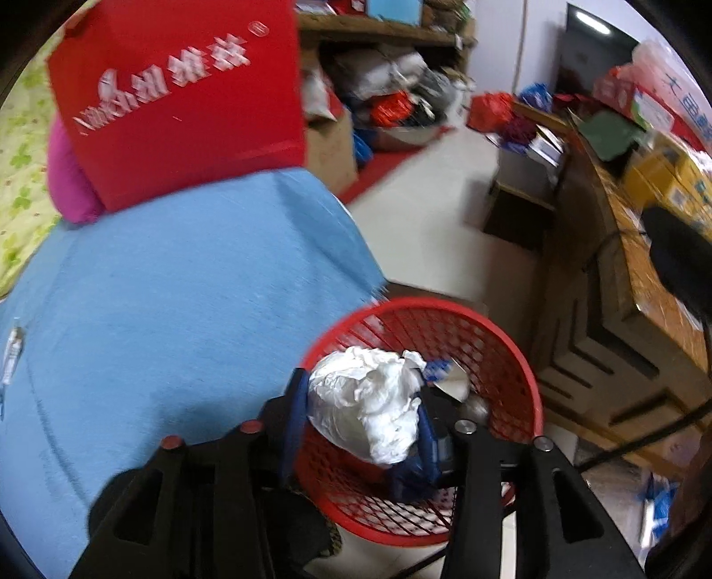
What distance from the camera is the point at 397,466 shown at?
0.234 metres

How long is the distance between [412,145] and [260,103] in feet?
3.575

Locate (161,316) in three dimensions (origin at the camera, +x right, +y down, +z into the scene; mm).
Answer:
(-173, 9, 201)

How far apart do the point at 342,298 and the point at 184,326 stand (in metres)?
0.155

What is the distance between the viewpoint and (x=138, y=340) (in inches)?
7.34

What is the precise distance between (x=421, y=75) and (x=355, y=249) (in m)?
1.144

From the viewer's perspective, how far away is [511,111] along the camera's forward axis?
4.117 ft

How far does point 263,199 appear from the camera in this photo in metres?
0.271

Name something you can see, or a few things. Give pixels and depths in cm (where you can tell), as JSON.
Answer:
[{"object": "red plastic mesh basket", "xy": [511, 356]}, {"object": "magenta cushion", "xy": [66, 187]}, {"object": "fist-shaped wad", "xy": [369, 408], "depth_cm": 9.2}, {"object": "blue blanket", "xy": [177, 290], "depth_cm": 21.5}]

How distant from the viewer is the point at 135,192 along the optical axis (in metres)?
0.275

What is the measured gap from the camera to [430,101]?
3.368 ft

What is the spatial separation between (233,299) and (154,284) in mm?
96

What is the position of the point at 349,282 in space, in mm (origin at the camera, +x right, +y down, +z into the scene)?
(-5, -25, 284)

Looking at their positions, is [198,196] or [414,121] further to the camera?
[414,121]

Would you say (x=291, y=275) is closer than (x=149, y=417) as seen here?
No

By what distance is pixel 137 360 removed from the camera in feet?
0.581

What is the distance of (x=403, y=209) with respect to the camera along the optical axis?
3.002 feet

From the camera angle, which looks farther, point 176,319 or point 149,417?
point 176,319
